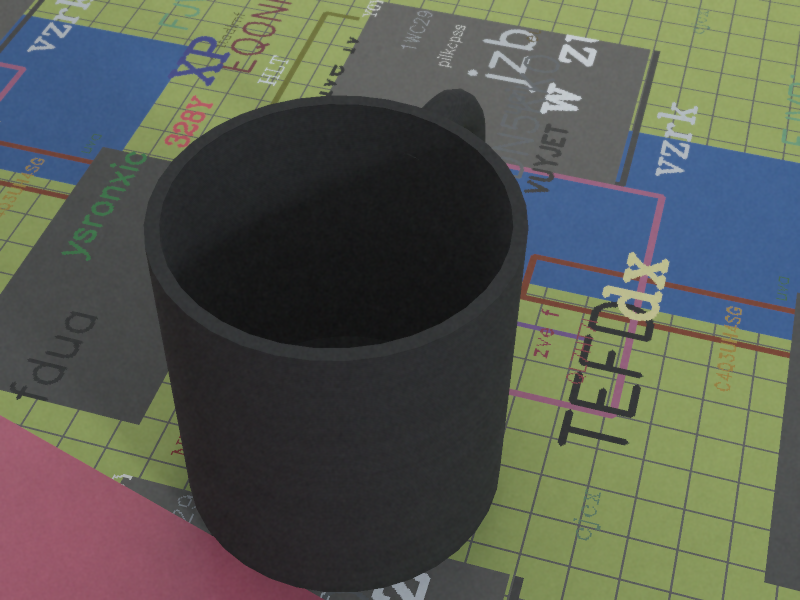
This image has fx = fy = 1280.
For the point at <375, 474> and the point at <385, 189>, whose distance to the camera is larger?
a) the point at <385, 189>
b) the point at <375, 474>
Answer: a
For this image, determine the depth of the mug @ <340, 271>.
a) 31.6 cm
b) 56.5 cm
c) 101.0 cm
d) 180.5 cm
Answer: a
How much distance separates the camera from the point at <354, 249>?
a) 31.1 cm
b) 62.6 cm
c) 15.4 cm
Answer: a
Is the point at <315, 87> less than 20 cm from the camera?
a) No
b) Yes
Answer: a
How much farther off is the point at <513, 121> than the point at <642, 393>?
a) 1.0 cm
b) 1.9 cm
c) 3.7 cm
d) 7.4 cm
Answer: d
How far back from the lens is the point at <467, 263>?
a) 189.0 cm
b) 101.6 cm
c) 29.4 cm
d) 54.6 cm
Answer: c
